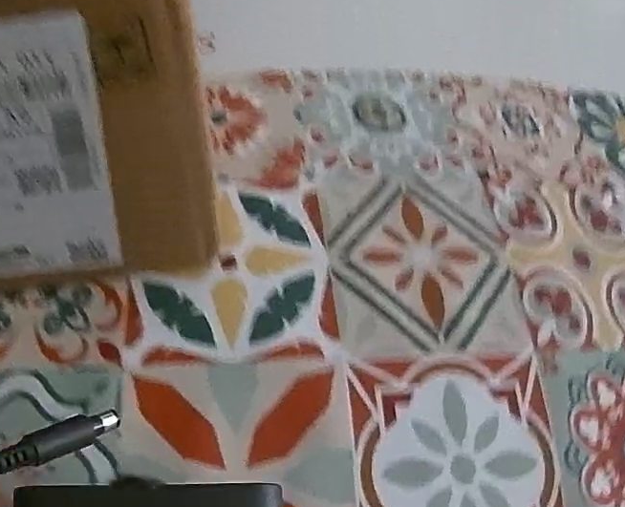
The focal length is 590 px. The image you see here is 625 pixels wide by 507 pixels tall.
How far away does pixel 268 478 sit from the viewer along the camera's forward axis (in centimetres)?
21.1

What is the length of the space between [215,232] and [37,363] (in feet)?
0.316

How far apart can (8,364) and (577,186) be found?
316mm

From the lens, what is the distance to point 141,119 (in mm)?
186

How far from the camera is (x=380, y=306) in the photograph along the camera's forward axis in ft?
0.855

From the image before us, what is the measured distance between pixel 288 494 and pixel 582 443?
0.133m

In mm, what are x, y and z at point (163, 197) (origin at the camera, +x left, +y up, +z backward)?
(55, 22, -220)

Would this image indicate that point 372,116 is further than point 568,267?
Yes

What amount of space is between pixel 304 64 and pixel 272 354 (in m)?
0.202

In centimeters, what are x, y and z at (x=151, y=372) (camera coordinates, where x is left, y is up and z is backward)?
(6.6, -4.9, -23.3)

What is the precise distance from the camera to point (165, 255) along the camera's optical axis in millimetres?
251

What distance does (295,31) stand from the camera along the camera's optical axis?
0.385m

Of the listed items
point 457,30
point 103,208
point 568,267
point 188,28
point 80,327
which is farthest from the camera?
point 457,30

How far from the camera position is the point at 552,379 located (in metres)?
0.247

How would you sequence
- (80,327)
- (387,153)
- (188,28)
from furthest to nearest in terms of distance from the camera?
(387,153), (80,327), (188,28)

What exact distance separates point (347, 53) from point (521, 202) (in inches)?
5.77

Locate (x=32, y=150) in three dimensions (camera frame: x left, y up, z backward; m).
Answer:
(0.092, 0.038, -0.182)

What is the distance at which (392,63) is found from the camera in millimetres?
369

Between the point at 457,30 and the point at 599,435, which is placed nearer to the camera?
the point at 599,435

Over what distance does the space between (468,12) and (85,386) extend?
384 millimetres

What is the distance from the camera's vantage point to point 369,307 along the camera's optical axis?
10.21 inches

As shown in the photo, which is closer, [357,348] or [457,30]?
[357,348]

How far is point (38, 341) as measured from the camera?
237 mm
